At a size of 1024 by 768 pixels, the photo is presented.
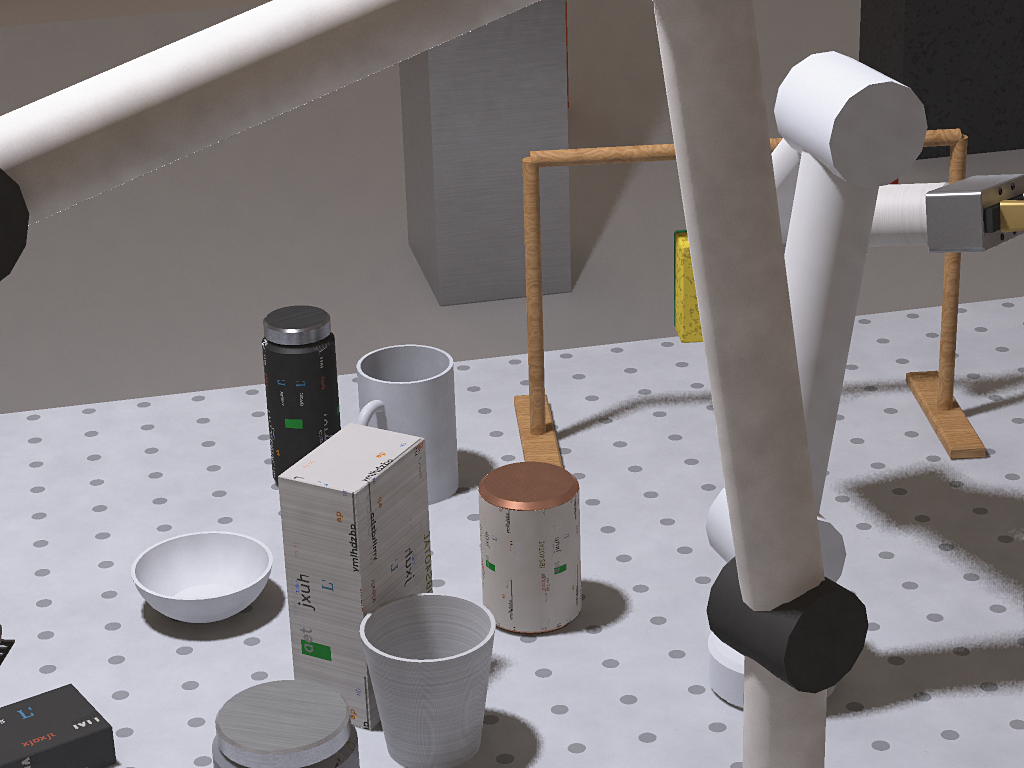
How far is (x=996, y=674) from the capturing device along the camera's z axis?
158.6cm

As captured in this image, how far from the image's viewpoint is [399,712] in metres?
1.476

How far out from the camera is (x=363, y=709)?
5.050ft

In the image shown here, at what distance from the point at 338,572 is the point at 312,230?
296.5 cm

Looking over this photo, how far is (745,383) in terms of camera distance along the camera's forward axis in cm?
123.5

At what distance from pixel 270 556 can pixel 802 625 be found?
53.3cm

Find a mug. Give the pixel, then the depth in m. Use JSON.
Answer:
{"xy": [414, 406], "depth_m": 1.810}

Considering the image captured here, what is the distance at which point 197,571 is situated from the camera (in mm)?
1735

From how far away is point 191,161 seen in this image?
4.836 meters

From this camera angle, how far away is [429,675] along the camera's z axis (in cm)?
145.3

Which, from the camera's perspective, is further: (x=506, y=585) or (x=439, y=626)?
(x=506, y=585)

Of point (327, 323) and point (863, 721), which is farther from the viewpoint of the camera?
point (327, 323)

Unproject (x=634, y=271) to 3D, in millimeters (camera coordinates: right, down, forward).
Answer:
(228, -209, 4171)

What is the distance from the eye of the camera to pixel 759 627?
4.319 feet

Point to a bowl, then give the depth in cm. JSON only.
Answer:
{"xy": [202, 575], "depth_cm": 173.4}

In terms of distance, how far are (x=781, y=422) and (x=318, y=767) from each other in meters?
0.345

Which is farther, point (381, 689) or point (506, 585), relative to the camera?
point (506, 585)

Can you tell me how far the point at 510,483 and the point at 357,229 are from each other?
9.265ft

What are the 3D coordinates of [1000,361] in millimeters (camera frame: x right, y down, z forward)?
(453, -21, 2079)
